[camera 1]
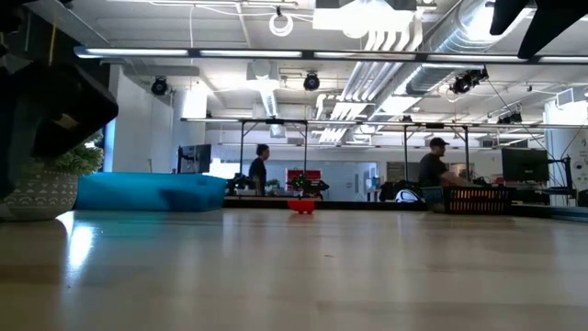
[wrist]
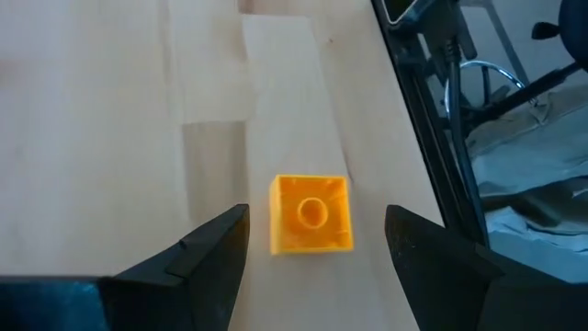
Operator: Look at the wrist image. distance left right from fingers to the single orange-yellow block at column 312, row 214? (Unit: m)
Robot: left 0.003 m
